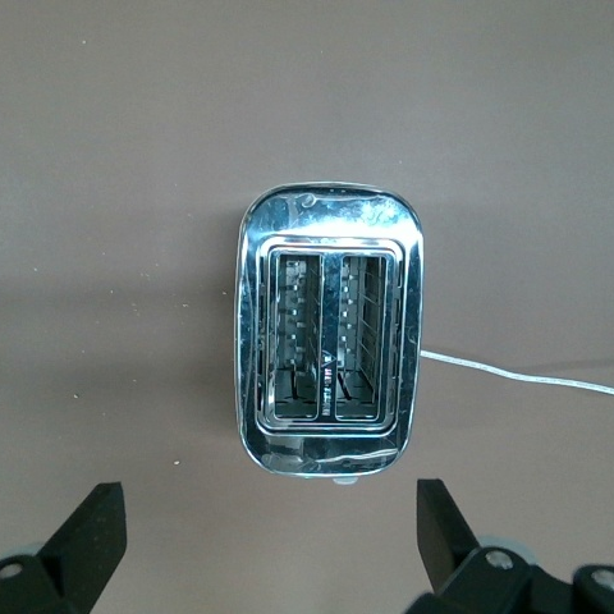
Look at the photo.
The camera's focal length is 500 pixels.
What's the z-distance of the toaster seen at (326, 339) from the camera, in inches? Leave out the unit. 16.3
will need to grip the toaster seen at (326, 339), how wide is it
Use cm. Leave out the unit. 15.5
